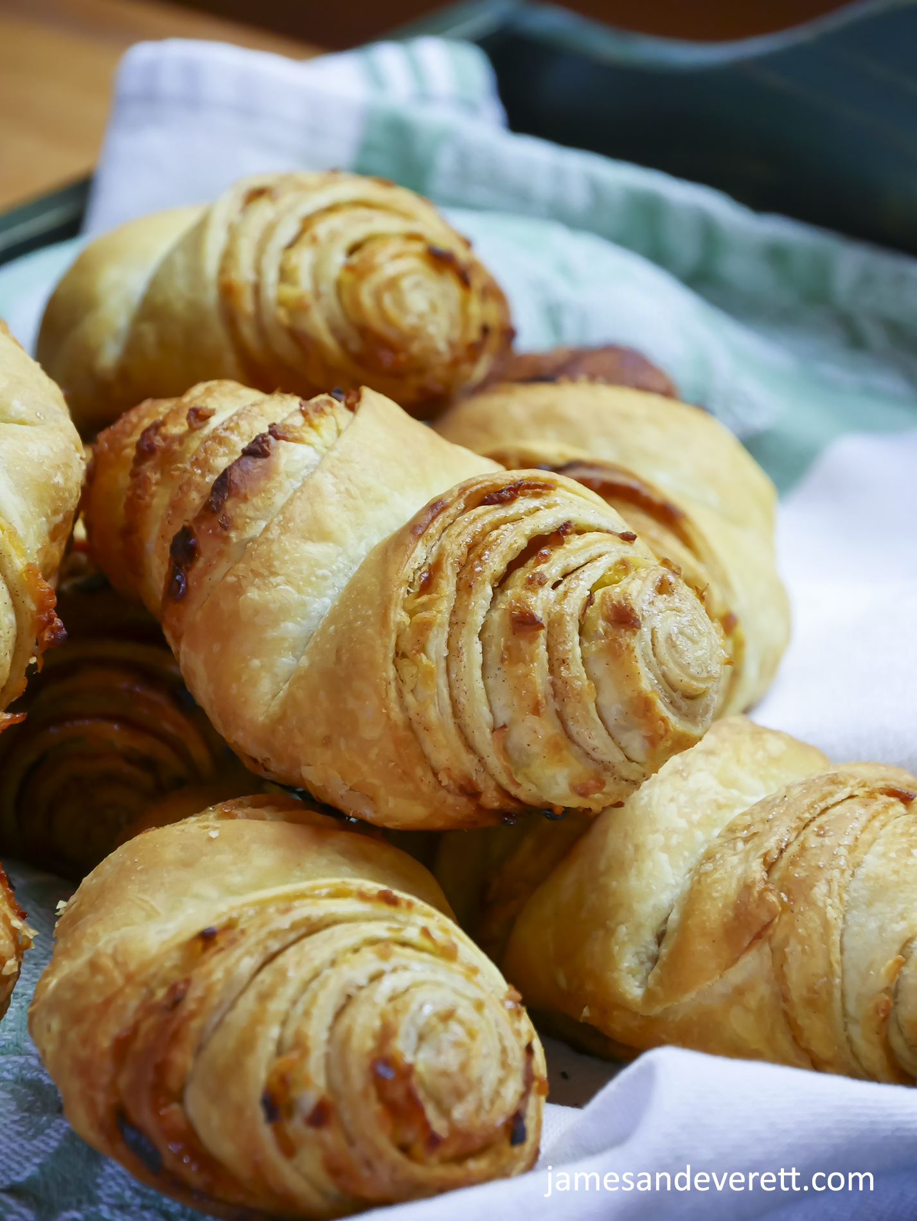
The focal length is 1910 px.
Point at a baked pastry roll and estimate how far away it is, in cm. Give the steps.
Location: (400, 607)
Edges: (97, 475), (697, 734)
Span in pixels = sqrt((697 - 97)**2 + (734 - 475)**2) = 654 px
True span ~ 9.5 cm
Depth = focal length * true span / span in pixels = 1910 * 9.5 / 654 = 27.7 cm
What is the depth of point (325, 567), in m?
0.284
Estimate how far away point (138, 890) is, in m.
0.265
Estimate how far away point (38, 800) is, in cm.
31.8
